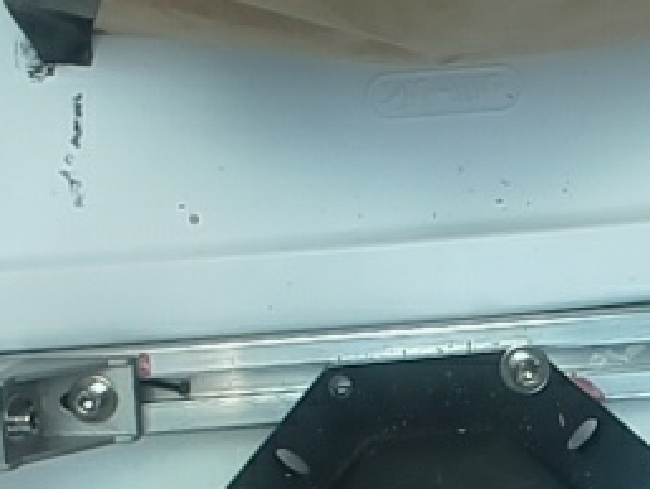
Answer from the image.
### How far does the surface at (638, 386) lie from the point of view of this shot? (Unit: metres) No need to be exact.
about 0.28m

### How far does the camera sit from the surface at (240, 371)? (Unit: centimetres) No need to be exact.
about 29cm

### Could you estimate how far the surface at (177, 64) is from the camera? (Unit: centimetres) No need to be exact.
about 30cm

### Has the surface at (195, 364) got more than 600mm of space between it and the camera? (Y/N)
N

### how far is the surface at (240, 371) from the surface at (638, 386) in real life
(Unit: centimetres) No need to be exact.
about 14cm

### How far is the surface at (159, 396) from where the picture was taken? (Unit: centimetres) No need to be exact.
about 29cm

